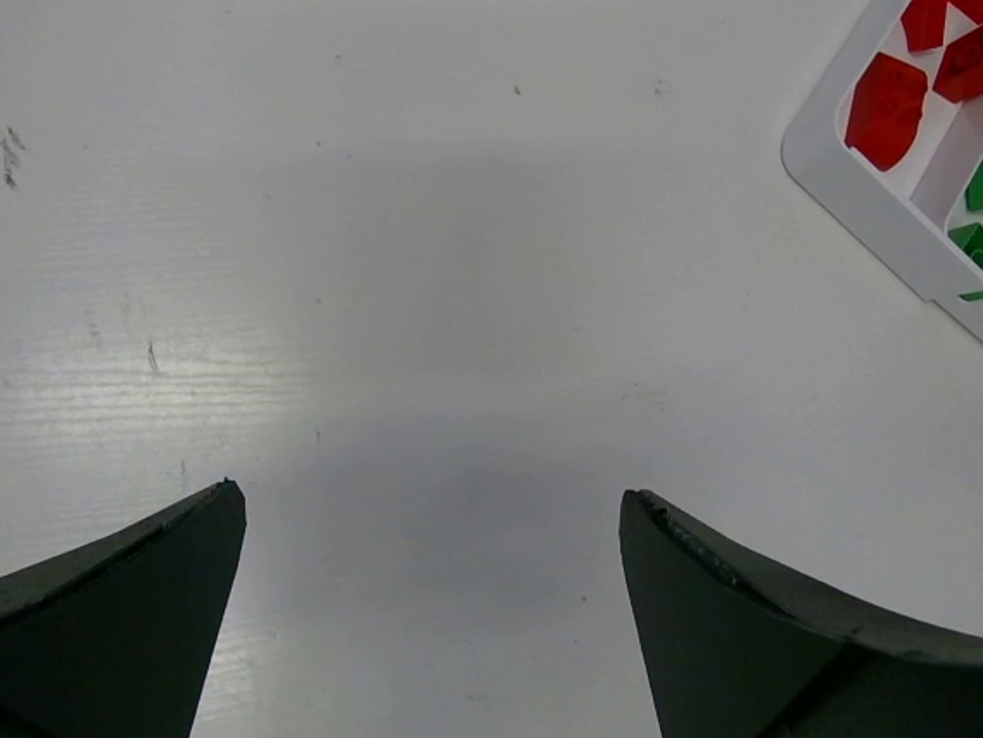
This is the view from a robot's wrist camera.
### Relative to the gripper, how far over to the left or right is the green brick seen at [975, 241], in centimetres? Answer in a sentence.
To be in line with the green brick seen at [975, 241], the fingertips should slide 30.0 centimetres to the right.

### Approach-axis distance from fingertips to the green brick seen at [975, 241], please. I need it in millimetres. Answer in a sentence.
Counting only the direction the gripper points, the green brick seen at [975, 241] is ahead of the jaw tips by 246 millimetres.

